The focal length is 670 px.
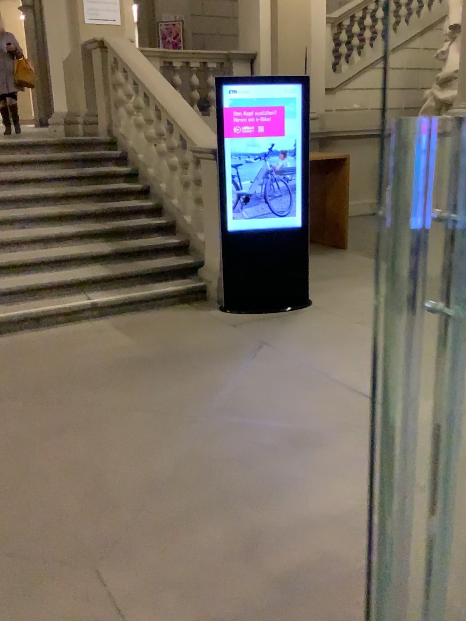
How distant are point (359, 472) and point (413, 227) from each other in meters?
2.19

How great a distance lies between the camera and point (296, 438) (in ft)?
10.8

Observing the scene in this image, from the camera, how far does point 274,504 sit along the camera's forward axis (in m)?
2.74

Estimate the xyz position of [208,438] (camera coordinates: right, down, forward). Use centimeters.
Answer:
(-12, 64, 333)

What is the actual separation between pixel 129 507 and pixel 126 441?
0.60 m

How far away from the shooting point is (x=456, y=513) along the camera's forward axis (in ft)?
2.95

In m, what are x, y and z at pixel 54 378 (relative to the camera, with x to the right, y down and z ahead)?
(-1.10, 0.42, 4.17)

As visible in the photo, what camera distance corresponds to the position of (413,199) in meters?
0.92

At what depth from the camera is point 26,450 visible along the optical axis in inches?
129

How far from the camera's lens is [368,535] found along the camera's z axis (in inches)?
96.7

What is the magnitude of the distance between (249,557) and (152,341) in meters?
2.55

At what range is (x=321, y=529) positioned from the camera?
2.56 metres

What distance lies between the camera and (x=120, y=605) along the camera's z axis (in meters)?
2.20

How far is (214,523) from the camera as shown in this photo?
8.63 ft

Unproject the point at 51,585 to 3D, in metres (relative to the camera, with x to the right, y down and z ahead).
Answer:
(-0.62, 0.95, 2.31)

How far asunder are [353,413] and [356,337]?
45.8 inches
